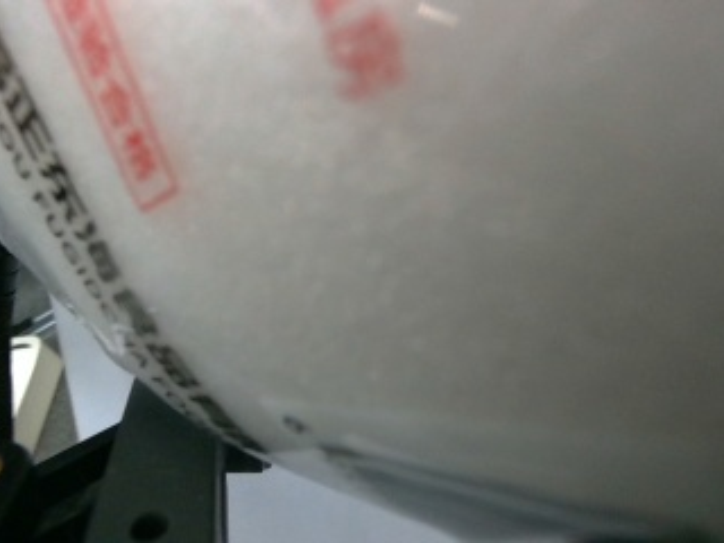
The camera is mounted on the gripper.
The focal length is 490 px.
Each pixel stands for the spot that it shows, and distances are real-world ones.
Query: Estimate the distance that separates the point at [69, 326] and the point at [93, 385]. Use a full sentence.
Result: The point at [93, 385] lies at a distance from the point at [69, 326] of about 3.9 cm.
Query: Could you estimate how far the point at [252, 510] is from the camera? Tell me briefly.
Result: The depth of the point at [252, 510] is 15.8 cm.
Query: The point at [292, 510] to the point at [252, 510], how far? Use a full sentence.
Result: A string stretched from the point at [292, 510] to the point at [252, 510] would measure 1.4 cm.
Query: Ranking the point at [26, 390] and the point at [69, 326] by distance from the camera, which comes out farther? Use a full sentence.
Result: Comparing the point at [26, 390] with the point at [69, 326], the object at greater depth is the point at [26, 390].
Query: Which sits further from the lens, the point at [28, 313] or the point at [254, 503]? Use a full sentence.
Result: Given the point at [254, 503] and the point at [28, 313], the farther one from the lens is the point at [28, 313].
